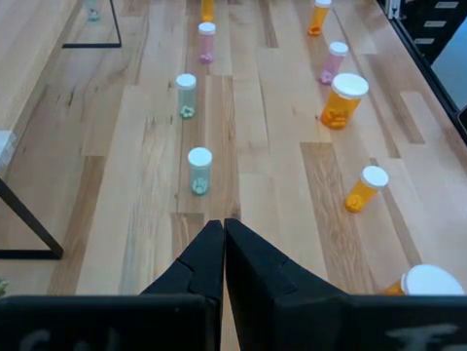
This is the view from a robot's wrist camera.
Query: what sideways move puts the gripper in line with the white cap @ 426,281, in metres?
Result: right: 0.188 metres
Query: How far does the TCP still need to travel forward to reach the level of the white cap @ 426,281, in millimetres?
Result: 124 millimetres
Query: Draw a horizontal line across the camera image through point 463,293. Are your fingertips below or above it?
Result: above
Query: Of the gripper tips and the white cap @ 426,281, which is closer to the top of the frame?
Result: the gripper tips
